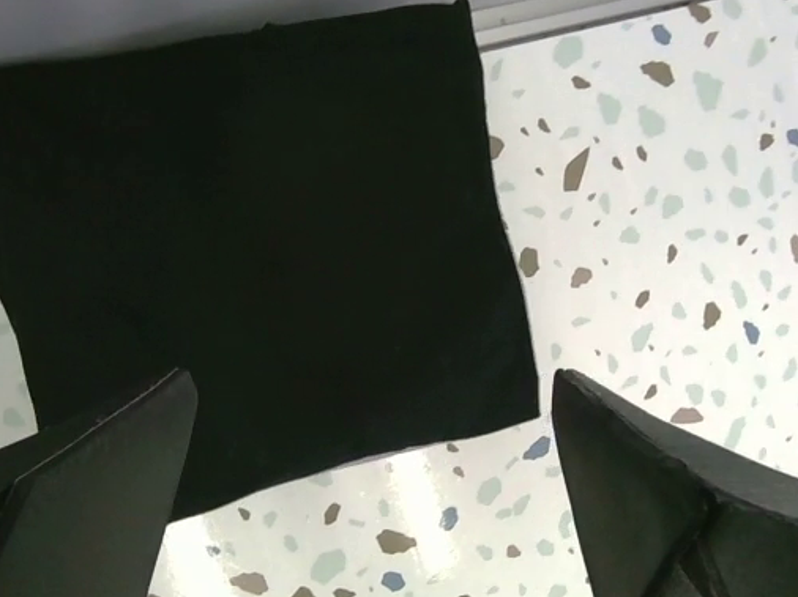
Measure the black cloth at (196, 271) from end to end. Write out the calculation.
Real span ≈ 25.7 cm
Edges: (6, 306), (499, 217)
Span in pixels = sqrt((499 - 6)^2 + (306 - 217)^2) = 501 px
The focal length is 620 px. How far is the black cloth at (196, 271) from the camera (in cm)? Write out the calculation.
Distance from the camera = focal length * real span / span in pixels = 620 * 25.7 / 501 = 31.8 cm
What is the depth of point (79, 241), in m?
0.294
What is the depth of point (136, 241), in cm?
30.2
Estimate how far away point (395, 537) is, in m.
0.380
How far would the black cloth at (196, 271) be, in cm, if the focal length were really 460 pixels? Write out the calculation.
Distance from the camera = focal length * real span / span in pixels = 460 * 25.7 / 501 = 23.6 cm
